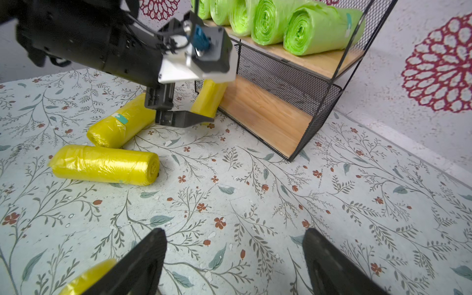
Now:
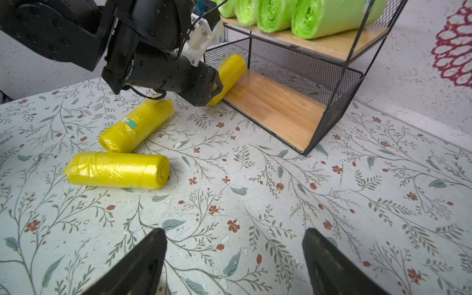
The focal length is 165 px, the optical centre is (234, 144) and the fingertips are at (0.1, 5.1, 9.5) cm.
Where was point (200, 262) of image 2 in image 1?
[187, 256]
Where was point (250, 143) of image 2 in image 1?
[239, 145]
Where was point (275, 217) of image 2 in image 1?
[259, 216]
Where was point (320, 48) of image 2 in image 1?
[309, 65]
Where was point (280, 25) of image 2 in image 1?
[273, 40]
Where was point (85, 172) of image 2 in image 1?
[72, 165]
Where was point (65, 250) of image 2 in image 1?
[47, 243]
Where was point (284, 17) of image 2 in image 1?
[277, 33]
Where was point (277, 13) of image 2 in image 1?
[271, 28]
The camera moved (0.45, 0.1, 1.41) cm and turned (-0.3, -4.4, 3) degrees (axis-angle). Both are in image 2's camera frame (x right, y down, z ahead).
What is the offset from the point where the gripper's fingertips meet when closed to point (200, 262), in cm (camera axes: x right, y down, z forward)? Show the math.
In image 1: (187, 256)
Lens distortion: small
Without the rotation = (187, 256) rotated by (0.3, 4.4, -3) degrees = (206, 255)
Shift in y = 255 − 262 = -7 px, too small to triangulate
Estimated depth ≈ 19.8 cm
Right of the camera ≈ -4.0 cm
Down from the camera ≈ 13.3 cm
From the fingertips = (right, down, depth) − fingertips = (-4.0, 13.3, 19.8) − (0.1, 5.1, 9.5) = (-4.1, 8.2, 10.3) cm
Is that point where the fingertips would close? no
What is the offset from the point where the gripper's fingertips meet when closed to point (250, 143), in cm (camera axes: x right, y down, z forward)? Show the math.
In image 1: (239, 145)
Lens distortion: small
Without the rotation = (239, 145) rotated by (0.3, 4.4, -3) degrees = (252, 144)
Shift in x = 252 − 250 = 2 px, too small to triangulate
Estimated depth ≈ 32.8 cm
Right of the camera ≈ 3.3 cm
Down from the camera ≈ -0.3 cm
From the fingertips = (right, down, depth) − fingertips = (3.3, -0.3, 32.8) − (0.1, 5.1, 9.5) = (3.2, -5.4, 23.3) cm
Is that point where the fingertips would close? no
